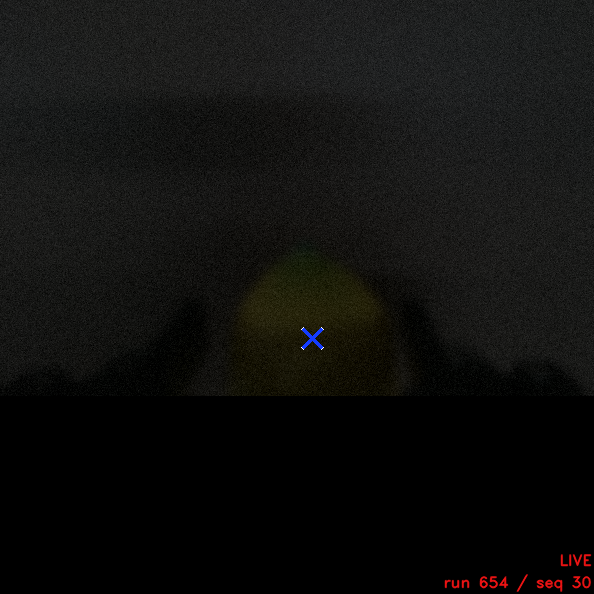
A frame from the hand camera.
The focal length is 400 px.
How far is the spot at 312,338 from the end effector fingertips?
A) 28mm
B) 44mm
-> B)
